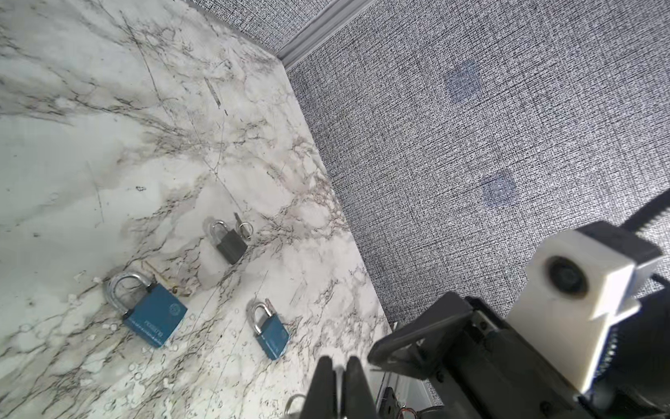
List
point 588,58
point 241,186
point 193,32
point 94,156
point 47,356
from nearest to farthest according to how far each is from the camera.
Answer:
point 47,356, point 94,156, point 241,186, point 193,32, point 588,58

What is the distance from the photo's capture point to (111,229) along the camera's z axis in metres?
0.233

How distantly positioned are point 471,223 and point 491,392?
518mm

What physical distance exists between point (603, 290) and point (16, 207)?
35.0 cm

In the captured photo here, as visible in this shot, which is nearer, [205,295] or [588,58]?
[205,295]

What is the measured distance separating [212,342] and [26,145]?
0.211 meters

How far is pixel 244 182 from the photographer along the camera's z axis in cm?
40.2

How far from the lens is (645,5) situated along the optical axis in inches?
19.18

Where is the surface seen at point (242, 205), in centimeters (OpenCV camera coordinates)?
(-12.7, -0.4, 38.0)

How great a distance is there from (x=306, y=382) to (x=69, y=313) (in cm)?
27.0

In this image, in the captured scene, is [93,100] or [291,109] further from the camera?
[291,109]

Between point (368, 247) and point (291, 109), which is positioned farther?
point (368, 247)

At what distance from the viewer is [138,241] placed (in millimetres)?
248

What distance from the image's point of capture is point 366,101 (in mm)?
684

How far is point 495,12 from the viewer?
0.567 meters

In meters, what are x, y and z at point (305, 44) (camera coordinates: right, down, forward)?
(-0.073, -0.391, 0.704)

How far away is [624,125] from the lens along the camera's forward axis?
516 mm

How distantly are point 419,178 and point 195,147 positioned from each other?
0.495m

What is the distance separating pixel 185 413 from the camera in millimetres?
228

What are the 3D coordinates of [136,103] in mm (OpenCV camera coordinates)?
(-213, -106, 298)

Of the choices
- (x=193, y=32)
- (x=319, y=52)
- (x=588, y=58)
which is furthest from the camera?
(x=319, y=52)

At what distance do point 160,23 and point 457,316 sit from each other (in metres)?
0.477

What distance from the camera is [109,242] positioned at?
0.750 feet
